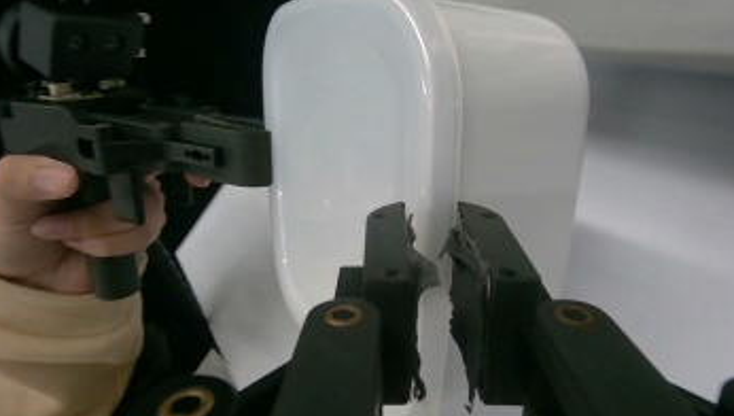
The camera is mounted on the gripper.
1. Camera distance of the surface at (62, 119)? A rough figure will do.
Approximately 20 cm.
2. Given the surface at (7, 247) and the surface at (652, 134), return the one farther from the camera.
Looks like the surface at (7, 247).
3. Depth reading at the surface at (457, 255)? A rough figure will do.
10 cm.
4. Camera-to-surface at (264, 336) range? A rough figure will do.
Depth: 34 cm.
